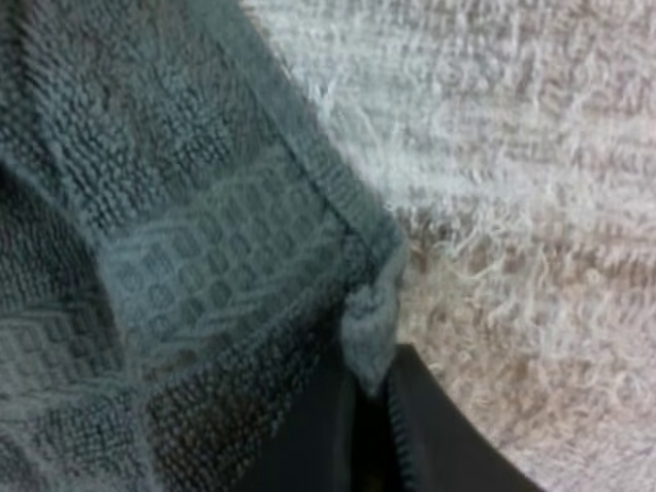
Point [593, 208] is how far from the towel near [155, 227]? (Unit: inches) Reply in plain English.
Roughly 3.6 inches.
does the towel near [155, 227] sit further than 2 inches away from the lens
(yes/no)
Yes.
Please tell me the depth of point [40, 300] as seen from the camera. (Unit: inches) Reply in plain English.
About 5.5 inches from the camera.
